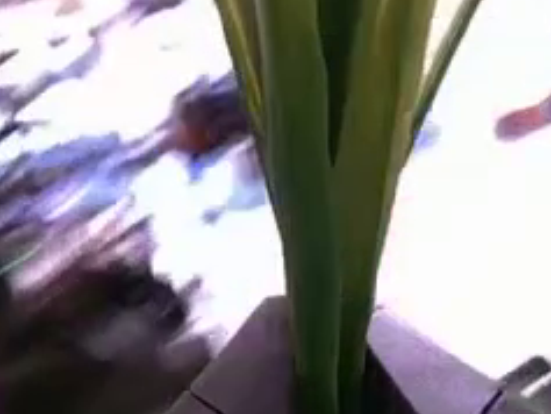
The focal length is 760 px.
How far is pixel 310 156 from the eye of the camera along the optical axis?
87mm

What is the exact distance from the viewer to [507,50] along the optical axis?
12.807 ft

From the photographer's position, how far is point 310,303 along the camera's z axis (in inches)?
3.49

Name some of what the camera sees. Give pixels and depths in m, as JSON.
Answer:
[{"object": "stems", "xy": [324, 145], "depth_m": 0.087}]

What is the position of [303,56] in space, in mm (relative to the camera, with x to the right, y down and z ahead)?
(3, -17, 85)

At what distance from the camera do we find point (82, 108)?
3705 mm

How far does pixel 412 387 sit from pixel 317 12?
0.138 ft

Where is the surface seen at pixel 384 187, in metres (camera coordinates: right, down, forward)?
(0.013, -0.002, 0.089)

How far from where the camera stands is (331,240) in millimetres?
88

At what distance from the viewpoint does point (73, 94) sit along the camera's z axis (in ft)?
12.089

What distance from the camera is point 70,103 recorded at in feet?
12.097

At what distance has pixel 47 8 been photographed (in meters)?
3.628
